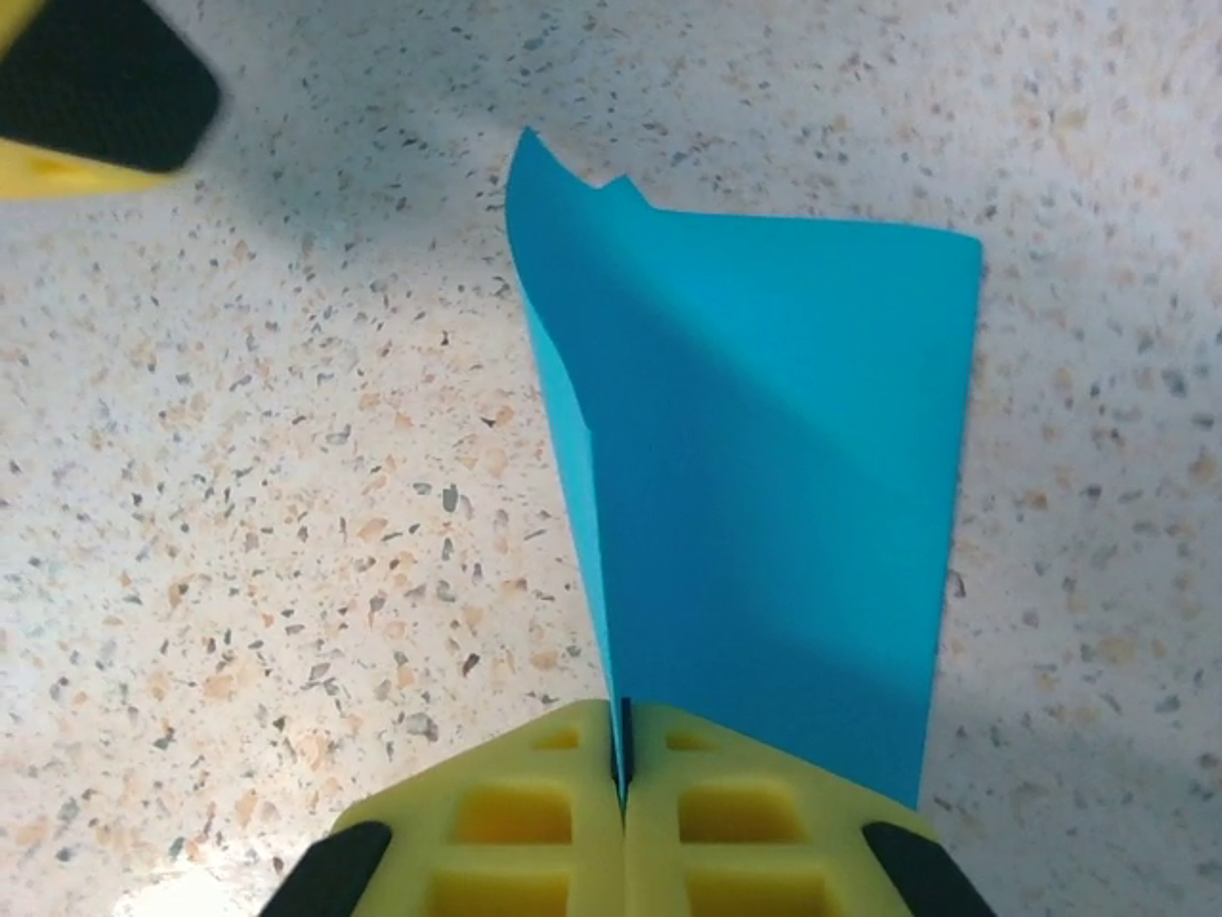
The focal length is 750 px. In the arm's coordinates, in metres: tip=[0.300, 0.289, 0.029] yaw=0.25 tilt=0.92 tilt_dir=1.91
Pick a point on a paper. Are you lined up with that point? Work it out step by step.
Paper: pixel (753, 377)
Spot straight below the gripper: (640, 758)
Gap right in the picture ≈ 0.022 m
Gap up in the picture ≈ 0.062 m
Picture right, in the arm's axes = (cos(yaw), sin(yaw)) = (cos(0.25), sin(0.25)) = (0.969, 0.247)
Picture up, in the arm's axes = (-sin(yaw), cos(yaw)) = (-0.247, 0.969)
Move = gap right × picture right + gap up × picture up = 0.022 × (0.969, 0.247) + 0.062 × (-0.247, 0.969) = (0.006, 0.066) m
Goal = tip + move = (0.300, 0.289) + (0.006, 0.066) = (0.306, 0.355) m
Length of the move = √(0.006² + 0.066²) = 0.066 m
Lined up (within 0.02 m)? 0.066 ≥ 0.02, so no
